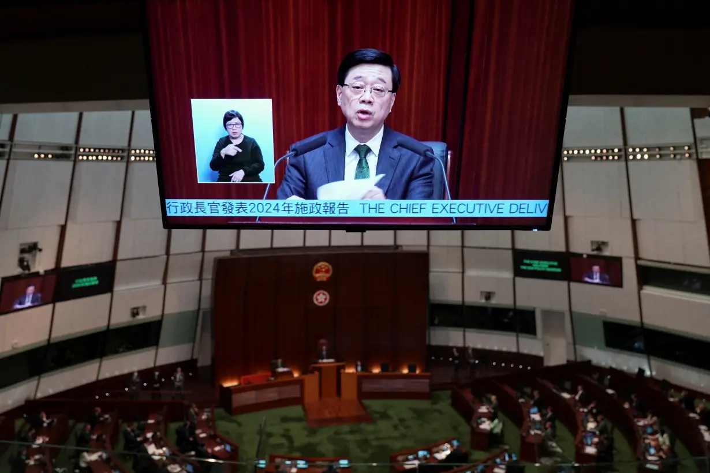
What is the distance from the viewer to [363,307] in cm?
1130

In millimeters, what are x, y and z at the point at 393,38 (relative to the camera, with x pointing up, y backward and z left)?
(1144, -2918, -225)

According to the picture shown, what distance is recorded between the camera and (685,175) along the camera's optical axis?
9.23 metres

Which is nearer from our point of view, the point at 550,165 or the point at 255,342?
the point at 550,165

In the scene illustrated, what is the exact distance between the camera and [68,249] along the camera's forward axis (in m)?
9.51

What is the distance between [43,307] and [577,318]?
35.5 feet

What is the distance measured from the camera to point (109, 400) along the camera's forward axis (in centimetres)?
915

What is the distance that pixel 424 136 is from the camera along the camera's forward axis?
3.13 metres

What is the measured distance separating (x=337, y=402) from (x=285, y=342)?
5.98 feet

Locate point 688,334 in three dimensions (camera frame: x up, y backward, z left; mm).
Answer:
(-1863, -9570, -6320)

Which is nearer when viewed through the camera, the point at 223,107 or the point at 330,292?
the point at 223,107

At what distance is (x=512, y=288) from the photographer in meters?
11.9

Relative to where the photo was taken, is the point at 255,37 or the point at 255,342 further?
the point at 255,342

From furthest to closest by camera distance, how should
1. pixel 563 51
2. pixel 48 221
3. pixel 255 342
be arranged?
1. pixel 255 342
2. pixel 48 221
3. pixel 563 51

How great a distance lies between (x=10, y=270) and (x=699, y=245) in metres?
12.2

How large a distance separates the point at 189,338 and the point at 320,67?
10.00m

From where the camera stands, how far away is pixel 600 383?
31.7 feet

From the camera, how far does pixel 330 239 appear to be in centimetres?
1245

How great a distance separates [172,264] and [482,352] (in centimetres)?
754

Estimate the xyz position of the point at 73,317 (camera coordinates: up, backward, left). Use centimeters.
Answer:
(-156, -975, 543)

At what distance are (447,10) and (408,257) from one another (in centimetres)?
862

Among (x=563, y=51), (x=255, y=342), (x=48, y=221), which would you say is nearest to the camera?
(x=563, y=51)

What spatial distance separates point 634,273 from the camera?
10273mm
